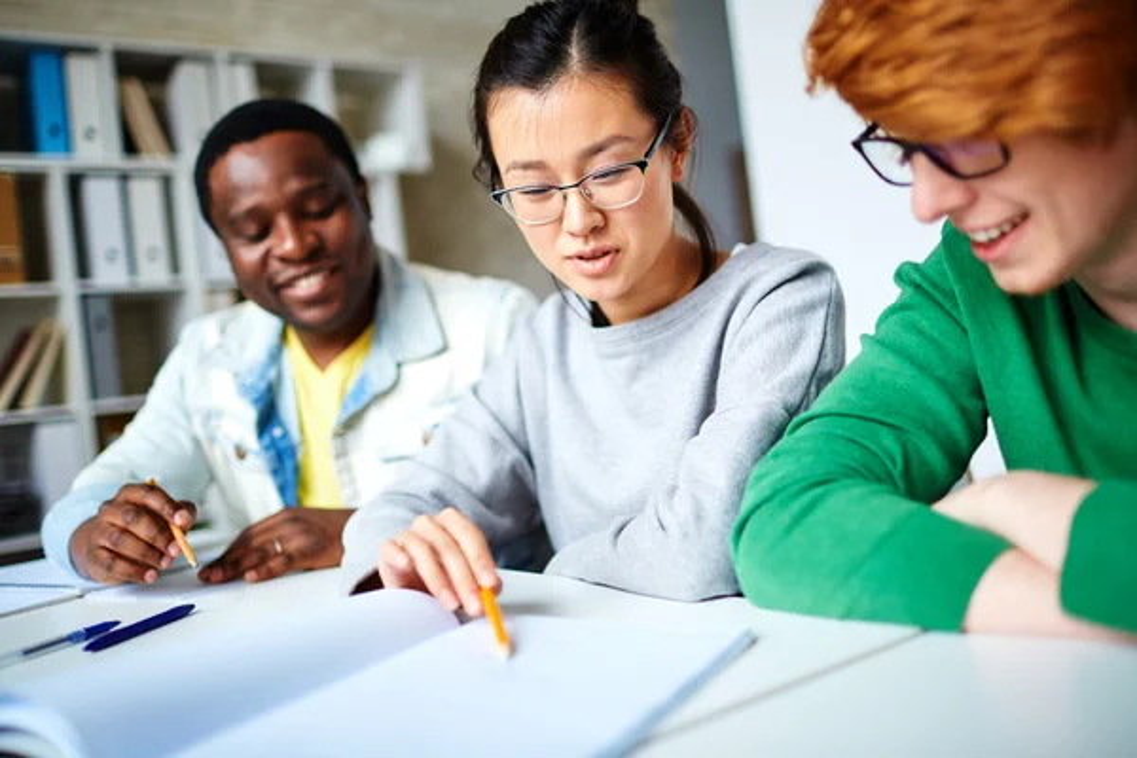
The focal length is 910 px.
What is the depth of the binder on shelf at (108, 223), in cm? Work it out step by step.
Endpoints: (99, 176), (110, 283)
Real size ≈ 36.5 cm
Size in pixels = √((110 − 99)² + (283 − 176)²) = 108 px
Depth = focal length × real size ÷ size in pixels = 910 × 36.5 ÷ 108 = 307.5 cm
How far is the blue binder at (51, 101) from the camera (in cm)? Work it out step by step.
Endpoints: (43, 48), (52, 155)
Real size ≈ 35.7 cm
Size in pixels = √((52 − 43)² + (155 − 48)²) = 107 px
Depth = focal length × real size ÷ size in pixels = 910 × 35.7 ÷ 107 = 303.6 cm
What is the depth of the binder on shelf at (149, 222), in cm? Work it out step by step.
Endpoints: (143, 176), (155, 282)
Real size ≈ 36.7 cm
Size in pixels = √((155 − 143)² + (282 − 176)²) = 107 px
Depth = focal length × real size ÷ size in pixels = 910 × 36.7 ÷ 107 = 312.1 cm
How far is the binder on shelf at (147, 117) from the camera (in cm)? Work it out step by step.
Endpoints: (122, 76), (157, 157)
Real size ≈ 31.0 cm
Size in pixels = √((157 − 122)² + (157 − 76)²) = 88 px
Depth = focal length × real size ÷ size in pixels = 910 × 31.0 ÷ 88 = 320.6 cm
